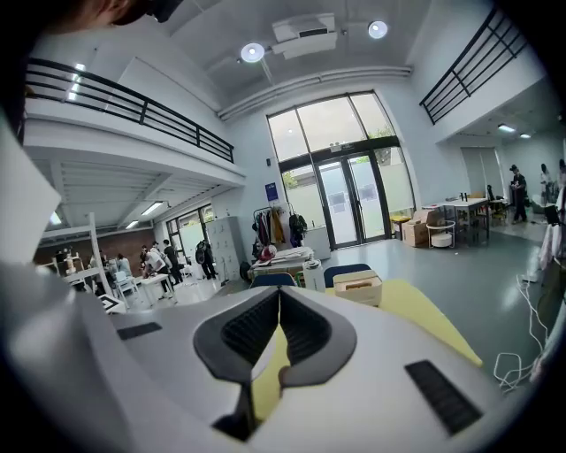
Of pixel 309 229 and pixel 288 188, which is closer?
pixel 309 229

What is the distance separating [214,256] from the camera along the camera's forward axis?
369.7cm

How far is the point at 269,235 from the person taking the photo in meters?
3.122

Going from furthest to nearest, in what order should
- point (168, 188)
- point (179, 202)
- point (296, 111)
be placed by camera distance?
point (179, 202) > point (296, 111) > point (168, 188)

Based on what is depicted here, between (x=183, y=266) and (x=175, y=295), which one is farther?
(x=183, y=266)

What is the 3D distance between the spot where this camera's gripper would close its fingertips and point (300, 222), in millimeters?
2908

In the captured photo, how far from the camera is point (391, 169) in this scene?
9.563 feet

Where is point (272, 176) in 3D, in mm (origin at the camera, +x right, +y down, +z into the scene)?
(-261, -1268, 3514)

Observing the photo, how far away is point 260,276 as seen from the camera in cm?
96.5

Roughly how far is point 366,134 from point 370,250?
124.02 inches

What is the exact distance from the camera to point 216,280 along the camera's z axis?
370.4 cm

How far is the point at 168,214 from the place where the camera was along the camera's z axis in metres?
4.486

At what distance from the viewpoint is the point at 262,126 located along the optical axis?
348.7 cm

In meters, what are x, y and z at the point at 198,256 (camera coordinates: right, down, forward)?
(-2.793, 1.106, 3.950)

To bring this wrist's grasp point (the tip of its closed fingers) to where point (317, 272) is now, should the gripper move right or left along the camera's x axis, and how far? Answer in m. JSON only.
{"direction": "right", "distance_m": 0.170}

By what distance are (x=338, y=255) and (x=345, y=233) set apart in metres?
0.697

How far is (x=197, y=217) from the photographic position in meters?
4.515

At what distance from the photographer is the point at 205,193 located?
12.984ft

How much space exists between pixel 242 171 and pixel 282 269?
2.856 m

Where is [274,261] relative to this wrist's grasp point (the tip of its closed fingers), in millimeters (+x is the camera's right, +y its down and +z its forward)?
(-143, 685, 2386)

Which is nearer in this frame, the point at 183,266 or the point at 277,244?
the point at 277,244

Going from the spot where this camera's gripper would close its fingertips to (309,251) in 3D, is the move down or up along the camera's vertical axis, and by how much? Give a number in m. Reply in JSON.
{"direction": "down", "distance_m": 0.499}

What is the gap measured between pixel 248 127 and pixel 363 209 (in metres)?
4.138

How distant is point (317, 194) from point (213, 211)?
10.849 feet

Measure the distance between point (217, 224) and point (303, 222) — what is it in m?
2.421

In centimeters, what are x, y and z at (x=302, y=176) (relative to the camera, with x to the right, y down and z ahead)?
(55.2, -130.9, 361.0)

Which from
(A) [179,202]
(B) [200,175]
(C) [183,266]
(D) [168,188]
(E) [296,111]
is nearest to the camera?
(B) [200,175]
